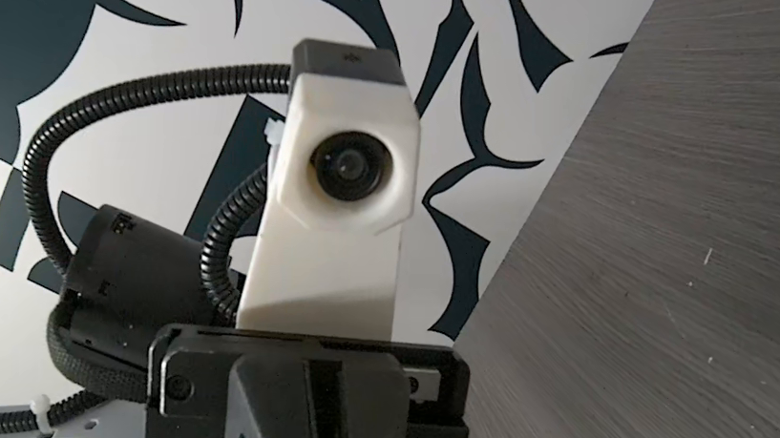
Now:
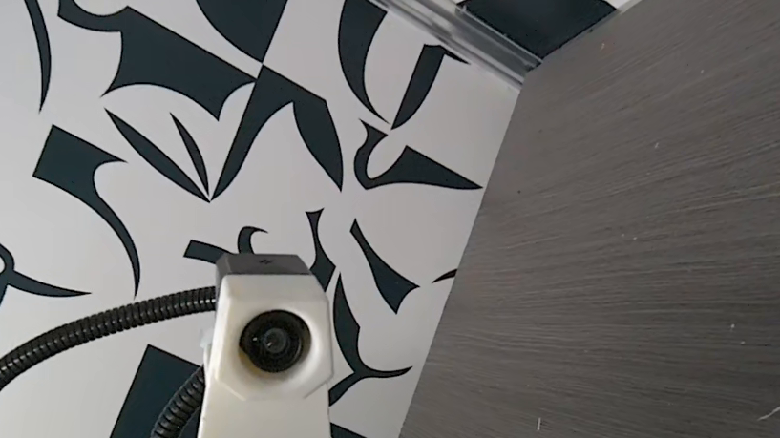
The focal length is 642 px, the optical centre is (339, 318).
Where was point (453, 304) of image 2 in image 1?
[616, 88]
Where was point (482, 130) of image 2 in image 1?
out of view
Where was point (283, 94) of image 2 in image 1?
out of view
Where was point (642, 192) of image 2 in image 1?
out of view
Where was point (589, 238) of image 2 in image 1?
out of view
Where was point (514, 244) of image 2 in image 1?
[719, 14]
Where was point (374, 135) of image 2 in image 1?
out of view
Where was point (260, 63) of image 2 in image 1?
out of view
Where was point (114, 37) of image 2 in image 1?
out of view
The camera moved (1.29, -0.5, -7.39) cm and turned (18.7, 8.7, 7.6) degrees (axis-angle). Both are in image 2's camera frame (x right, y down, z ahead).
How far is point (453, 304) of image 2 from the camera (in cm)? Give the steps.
In image 1: (616, 88)
Lens distortion: small, but non-square pixels can throw off triangulation
Depth ≈ 71.2 cm
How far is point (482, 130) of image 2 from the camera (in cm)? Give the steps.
In image 1: out of view, so can't triangulate
Depth ≈ 82.0 cm
